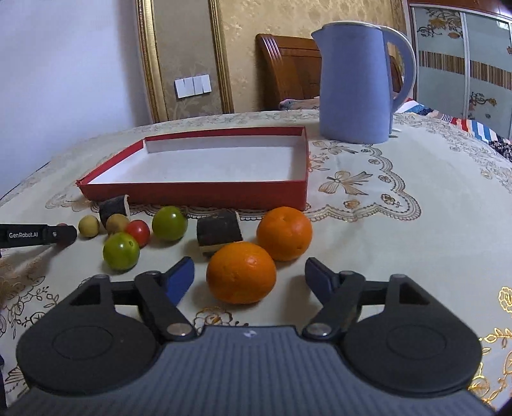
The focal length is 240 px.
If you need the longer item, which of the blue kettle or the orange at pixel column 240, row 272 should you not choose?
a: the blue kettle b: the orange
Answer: b
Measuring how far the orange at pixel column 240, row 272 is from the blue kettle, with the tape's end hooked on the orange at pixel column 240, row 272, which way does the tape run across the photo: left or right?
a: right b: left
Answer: a
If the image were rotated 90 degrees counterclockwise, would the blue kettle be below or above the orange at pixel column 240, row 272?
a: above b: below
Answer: a
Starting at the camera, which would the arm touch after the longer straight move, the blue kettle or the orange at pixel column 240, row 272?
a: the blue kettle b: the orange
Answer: a
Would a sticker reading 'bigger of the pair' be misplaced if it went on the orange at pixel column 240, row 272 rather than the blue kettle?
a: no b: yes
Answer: b
